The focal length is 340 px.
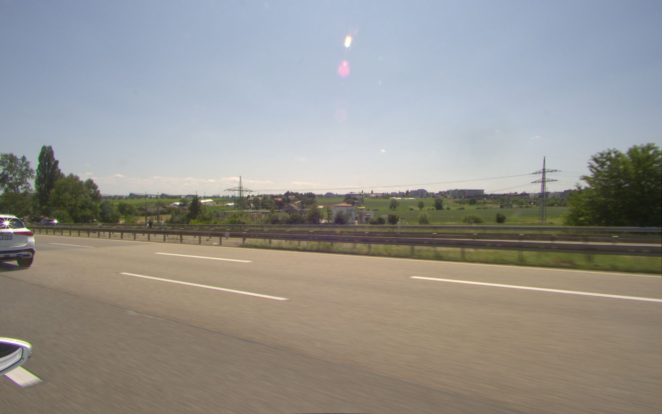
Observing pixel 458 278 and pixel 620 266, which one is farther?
pixel 620 266

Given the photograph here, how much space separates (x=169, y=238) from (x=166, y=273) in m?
19.0

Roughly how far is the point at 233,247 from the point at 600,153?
28400 millimetres

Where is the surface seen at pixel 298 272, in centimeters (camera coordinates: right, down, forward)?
(-97, 164, 982)

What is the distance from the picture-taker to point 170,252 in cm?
1518

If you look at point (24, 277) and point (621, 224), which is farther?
point (621, 224)

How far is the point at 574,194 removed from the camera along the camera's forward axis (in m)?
27.1

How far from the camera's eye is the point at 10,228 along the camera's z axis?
29.8 feet

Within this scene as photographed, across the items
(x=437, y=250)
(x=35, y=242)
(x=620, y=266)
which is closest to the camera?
(x=35, y=242)

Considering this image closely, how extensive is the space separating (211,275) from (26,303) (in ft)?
12.6

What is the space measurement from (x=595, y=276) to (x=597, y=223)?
21505mm

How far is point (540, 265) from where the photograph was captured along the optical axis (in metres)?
11.2

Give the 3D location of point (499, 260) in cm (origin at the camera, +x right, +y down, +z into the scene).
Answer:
(599, 163, 1205)

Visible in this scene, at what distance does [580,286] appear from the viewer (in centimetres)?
797

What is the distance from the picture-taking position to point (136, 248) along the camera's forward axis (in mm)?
17177

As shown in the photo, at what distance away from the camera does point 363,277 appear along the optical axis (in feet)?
29.6

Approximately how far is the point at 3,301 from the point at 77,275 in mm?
2975

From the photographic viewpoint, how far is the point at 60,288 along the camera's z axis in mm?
7256

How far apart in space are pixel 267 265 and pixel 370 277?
12.4 ft

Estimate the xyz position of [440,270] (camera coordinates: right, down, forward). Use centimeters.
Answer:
(332, 169, 1029)

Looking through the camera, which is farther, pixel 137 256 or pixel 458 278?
pixel 137 256

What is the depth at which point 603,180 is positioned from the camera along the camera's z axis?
2614 cm

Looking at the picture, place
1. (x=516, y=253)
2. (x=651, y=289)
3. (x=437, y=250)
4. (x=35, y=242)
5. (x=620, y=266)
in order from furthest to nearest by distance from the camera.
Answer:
1. (x=437, y=250)
2. (x=516, y=253)
3. (x=620, y=266)
4. (x=35, y=242)
5. (x=651, y=289)
